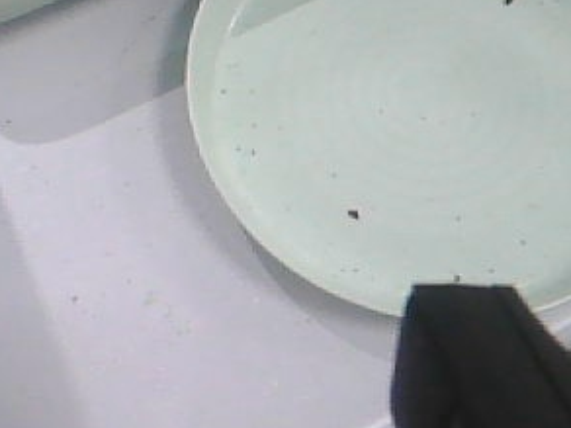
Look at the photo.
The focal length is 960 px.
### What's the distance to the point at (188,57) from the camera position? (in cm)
35.8 centimeters.

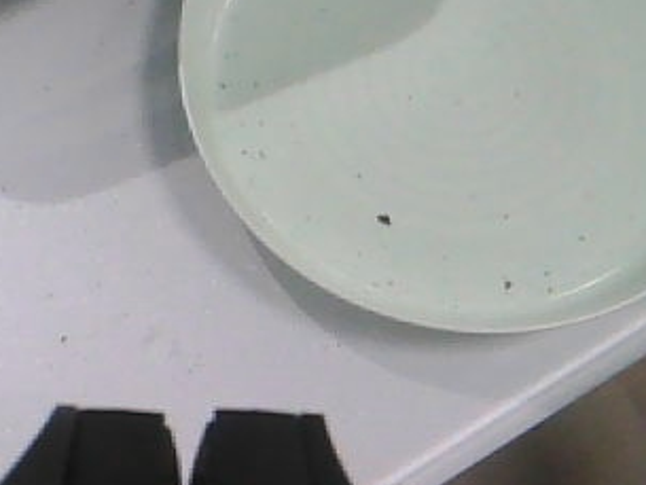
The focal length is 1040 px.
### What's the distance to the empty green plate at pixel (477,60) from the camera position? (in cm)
35.3 centimeters.

